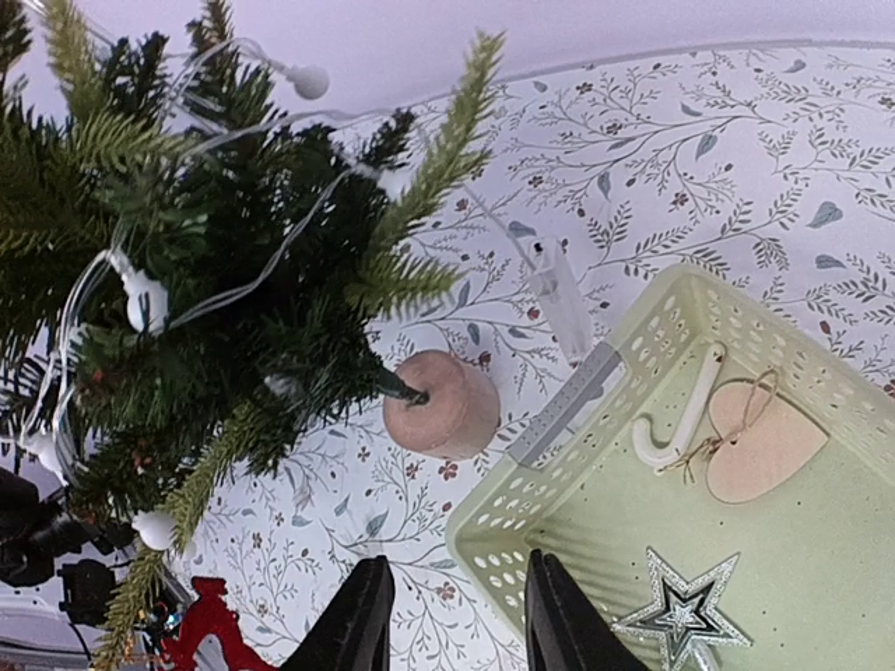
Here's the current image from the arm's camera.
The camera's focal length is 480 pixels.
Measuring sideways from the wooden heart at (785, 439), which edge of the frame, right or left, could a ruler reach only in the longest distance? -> left
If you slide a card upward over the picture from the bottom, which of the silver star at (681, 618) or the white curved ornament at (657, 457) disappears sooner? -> the silver star
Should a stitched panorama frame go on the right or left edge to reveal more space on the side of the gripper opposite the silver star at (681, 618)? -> left
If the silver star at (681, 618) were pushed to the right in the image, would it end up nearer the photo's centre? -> no
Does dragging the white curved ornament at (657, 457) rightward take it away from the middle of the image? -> yes
